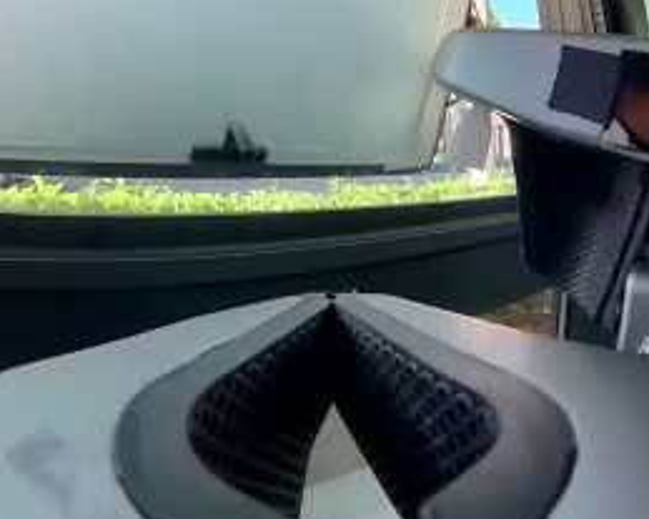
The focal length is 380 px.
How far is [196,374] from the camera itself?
81 millimetres

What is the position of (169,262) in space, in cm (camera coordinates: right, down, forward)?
(-7.8, 0.4, 19.1)

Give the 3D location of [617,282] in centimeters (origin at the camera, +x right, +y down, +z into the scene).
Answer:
(10.0, 1.5, 11.9)

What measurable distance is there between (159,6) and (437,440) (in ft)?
1.75

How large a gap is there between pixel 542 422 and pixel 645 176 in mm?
94

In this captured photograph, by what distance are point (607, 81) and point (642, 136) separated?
18mm

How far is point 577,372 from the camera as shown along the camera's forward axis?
0.238 ft

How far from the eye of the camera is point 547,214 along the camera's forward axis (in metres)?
0.14

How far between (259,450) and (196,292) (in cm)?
12.6

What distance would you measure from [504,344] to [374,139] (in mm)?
621

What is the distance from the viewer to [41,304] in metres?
0.17

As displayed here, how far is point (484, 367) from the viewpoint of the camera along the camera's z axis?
0.08 m

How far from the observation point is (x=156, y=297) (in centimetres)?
19.8

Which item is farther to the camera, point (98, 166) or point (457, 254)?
point (98, 166)

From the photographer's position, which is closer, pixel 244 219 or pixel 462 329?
pixel 462 329

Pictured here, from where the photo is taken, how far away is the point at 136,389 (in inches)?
2.96

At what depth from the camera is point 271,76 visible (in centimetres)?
51.7

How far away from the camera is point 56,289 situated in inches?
6.80

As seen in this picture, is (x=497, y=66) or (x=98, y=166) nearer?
(x=497, y=66)

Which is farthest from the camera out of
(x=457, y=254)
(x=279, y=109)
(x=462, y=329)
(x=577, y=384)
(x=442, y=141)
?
(x=442, y=141)

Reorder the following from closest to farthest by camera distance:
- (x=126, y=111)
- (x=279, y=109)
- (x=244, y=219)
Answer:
(x=244, y=219) → (x=126, y=111) → (x=279, y=109)

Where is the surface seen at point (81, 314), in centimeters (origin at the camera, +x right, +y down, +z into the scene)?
(-12.2, 3.5, 18.5)

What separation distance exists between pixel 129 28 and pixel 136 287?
15.92 inches
